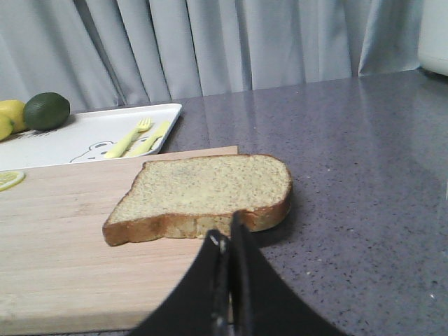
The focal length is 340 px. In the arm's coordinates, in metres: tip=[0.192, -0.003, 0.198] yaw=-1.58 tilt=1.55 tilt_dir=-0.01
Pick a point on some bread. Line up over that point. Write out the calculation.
Bread: pixel (178, 199)
Spot straight below the gripper: below the picture
Gap right in the picture ≈ -0.047 m
Gap up in the picture ≈ 0.146 m
Picture right, in the arm's axes = (cos(yaw), sin(yaw)) = (cos(-1.58), sin(-1.58)) = (-0.009, -1.000)
Picture up, in the arm's axes = (-sin(yaw), cos(yaw)) = (1.000, -0.009)
Move = gap right * picture right + gap up * picture up = -0.047 * (-0.009, -1.000) + 0.146 * (1.000, -0.009) = (0.146, 0.046) m
New position = tip + move = (0.192, -0.003) + (0.146, 0.046) = (0.338, 0.043) m
Length of the move = sqrt(0.146^2 + 0.046^2) = 0.153 m
Lined up to begin with (within 0.02 m)? 0.153 >= 0.02, so no
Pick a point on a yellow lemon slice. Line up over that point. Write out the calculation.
Yellow lemon slice: pixel (11, 178)
Spot straight below the gripper: below the picture
Gap right in the picture ≈ -0.260 m
Gap up in the picture ≈ 0.269 m
Picture right, in the arm's axes = (cos(yaw), sin(yaw)) = (cos(-1.58), sin(-1.58)) = (-0.009, -1.000)
Picture up, in the arm's axes = (-sin(yaw), cos(yaw)) = (1.000, -0.009)
Move = gap right * picture right + gap up * picture up = -0.260 * (-0.009, -1.000) + 0.269 * (1.000, -0.009) = (0.271, 0.258) m
New position = tip + move = (0.192, -0.003) + (0.271, 0.258) = (0.463, 0.255) m
Length of the move = sqrt(0.271^2 + 0.258^2) = 0.374 m
Lined up to begin with (within 0.02 m)? 0.374 >= 0.02, so no
